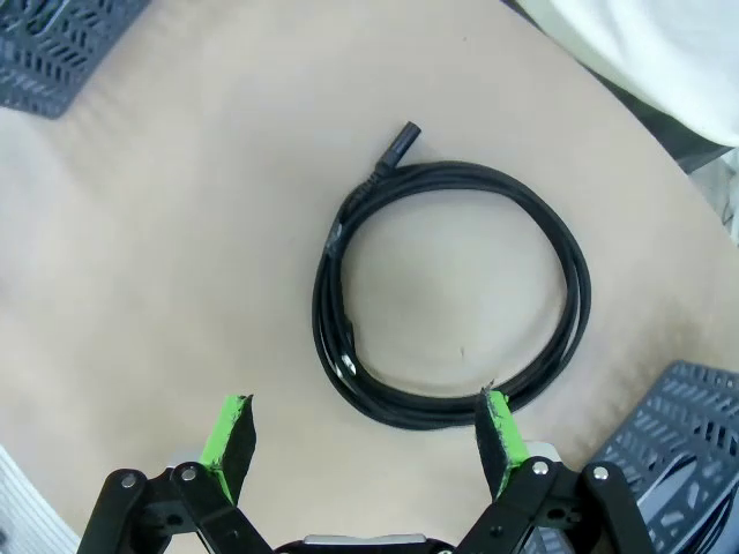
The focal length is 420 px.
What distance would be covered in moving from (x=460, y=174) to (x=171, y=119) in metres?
0.205

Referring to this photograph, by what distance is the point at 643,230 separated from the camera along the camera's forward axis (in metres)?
0.241

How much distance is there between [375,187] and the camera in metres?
0.244

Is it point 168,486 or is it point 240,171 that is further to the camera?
point 240,171

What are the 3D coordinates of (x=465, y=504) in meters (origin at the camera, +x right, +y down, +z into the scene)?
(0.068, 0.155, 0.260)

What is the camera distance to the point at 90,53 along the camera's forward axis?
0.245 m

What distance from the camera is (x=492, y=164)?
0.812 feet

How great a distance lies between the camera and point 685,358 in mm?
242

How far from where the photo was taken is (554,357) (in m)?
0.242

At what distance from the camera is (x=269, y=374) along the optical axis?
0.265 m

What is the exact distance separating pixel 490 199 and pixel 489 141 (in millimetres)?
38

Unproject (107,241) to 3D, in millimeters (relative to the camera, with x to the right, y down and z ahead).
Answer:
(-196, -32, 269)

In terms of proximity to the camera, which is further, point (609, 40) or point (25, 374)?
point (25, 374)

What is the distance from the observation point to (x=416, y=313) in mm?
256

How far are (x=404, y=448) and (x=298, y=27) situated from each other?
0.299 metres

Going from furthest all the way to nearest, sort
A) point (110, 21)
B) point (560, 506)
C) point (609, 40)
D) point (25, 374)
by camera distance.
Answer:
point (25, 374) > point (110, 21) > point (609, 40) > point (560, 506)

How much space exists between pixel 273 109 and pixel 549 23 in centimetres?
19.7
